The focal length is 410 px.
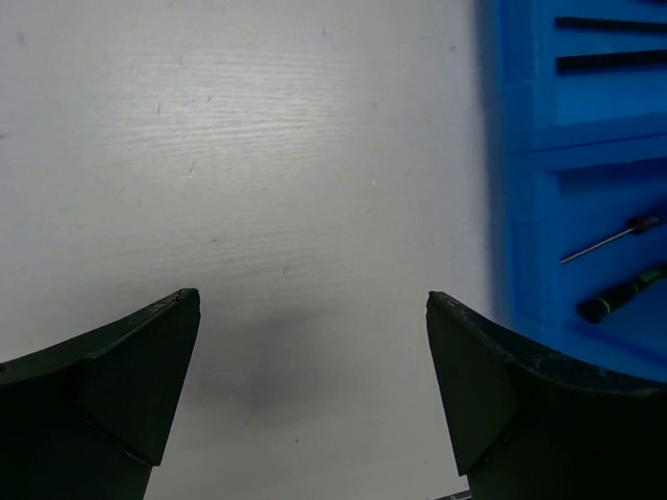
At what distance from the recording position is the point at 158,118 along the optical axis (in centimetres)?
23.6

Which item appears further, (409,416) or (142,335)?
(409,416)

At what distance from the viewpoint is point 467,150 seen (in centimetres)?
29.0

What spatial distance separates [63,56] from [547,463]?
0.903 feet

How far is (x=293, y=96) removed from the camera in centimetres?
25.4

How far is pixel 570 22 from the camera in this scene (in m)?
0.293

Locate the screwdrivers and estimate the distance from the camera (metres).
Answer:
(622, 294), 0.322 metres

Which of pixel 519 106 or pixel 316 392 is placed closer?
pixel 519 106

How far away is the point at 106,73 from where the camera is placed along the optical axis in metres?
0.226

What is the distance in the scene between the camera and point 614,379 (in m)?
0.070

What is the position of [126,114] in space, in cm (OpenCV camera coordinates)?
(-11.4, -8.0, 23.2)

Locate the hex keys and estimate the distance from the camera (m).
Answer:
(610,61), 0.304 m

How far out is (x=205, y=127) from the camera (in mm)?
244

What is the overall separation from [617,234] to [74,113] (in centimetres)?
39.7

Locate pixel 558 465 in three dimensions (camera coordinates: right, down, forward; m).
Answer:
(0.038, 0.035, 0.066)

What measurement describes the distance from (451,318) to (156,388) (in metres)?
0.087

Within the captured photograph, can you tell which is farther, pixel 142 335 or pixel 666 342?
pixel 666 342

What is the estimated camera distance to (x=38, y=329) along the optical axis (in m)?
0.236

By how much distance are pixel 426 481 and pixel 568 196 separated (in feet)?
0.824
